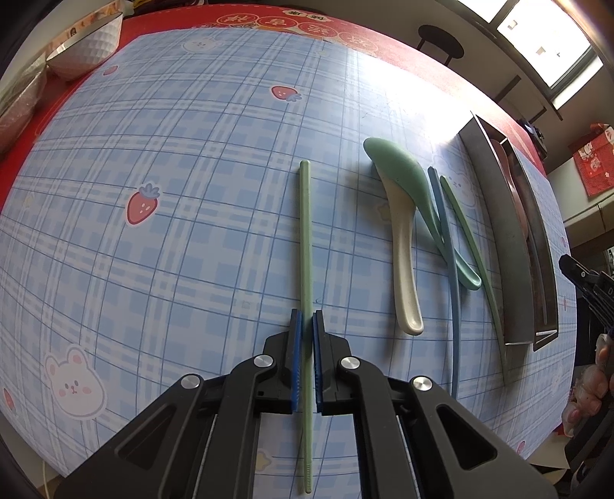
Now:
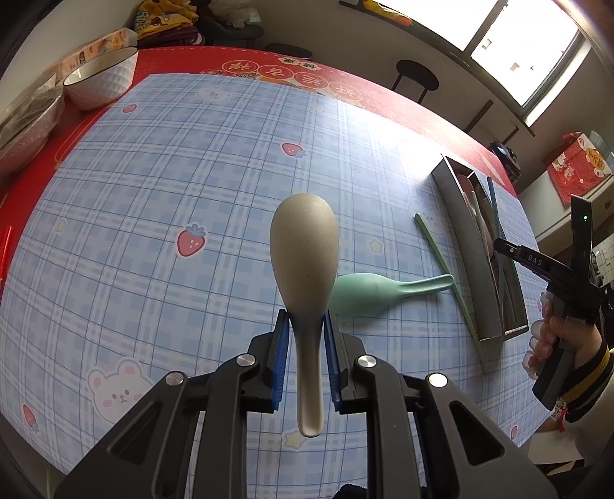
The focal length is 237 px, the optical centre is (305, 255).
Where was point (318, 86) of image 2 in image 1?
[325, 35]
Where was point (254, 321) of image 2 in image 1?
[207, 310]
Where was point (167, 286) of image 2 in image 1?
[112, 262]
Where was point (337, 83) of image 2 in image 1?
[349, 34]
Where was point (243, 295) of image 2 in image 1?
[196, 274]
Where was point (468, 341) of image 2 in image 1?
[493, 346]
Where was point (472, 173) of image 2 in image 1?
[505, 139]
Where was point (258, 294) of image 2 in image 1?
[214, 273]
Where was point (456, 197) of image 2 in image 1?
[488, 163]
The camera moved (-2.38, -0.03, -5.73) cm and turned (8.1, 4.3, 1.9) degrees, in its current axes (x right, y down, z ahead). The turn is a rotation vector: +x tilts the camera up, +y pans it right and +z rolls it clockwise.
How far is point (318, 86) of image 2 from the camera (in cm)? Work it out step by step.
Same point in image 1: (325, 35)
Lens distortion: too large to triangulate
Depth by eye ≈ 36.2 cm
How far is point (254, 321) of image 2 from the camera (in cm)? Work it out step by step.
Same point in image 1: (207, 310)
Lens distortion: too large to triangulate
Depth by eye ≈ 16.8 cm
